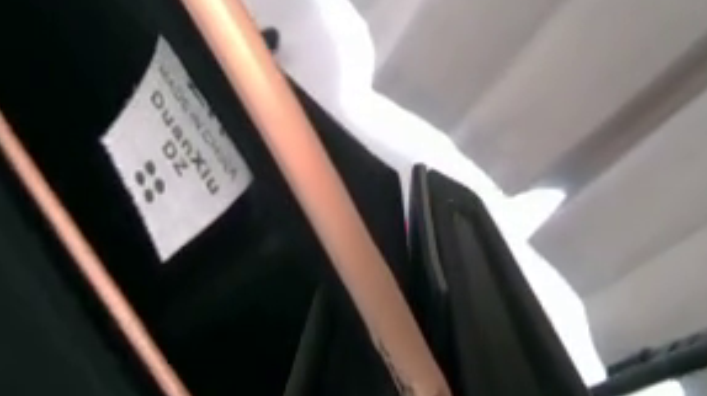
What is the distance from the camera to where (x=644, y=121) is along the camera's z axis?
1.026 meters

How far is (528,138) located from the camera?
3.815 ft

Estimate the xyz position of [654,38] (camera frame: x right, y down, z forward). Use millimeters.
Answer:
(354, -189, 945)

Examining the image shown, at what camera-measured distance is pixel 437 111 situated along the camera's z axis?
1240mm

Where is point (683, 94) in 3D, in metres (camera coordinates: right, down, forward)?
(0.398, -0.125, 0.966)

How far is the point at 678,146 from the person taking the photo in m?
0.990

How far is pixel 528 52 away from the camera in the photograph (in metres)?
1.072

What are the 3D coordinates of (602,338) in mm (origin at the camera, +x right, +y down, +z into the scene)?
(369, 210, 1181)

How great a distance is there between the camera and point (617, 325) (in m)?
1.142

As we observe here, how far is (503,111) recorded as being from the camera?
3.784ft

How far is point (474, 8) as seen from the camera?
1093mm

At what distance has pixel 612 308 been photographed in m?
1.146
